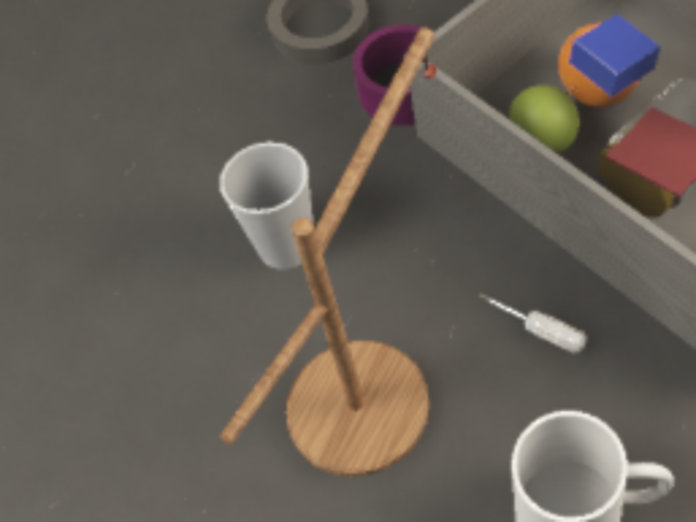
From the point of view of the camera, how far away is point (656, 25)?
114.3cm

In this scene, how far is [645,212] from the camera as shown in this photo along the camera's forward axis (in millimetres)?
1003

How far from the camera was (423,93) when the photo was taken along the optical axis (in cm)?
103.6

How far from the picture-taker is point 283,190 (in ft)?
3.418

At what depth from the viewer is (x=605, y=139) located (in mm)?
1075

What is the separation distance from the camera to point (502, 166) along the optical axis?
100.9 cm

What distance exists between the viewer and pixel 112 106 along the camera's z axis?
3.898 feet
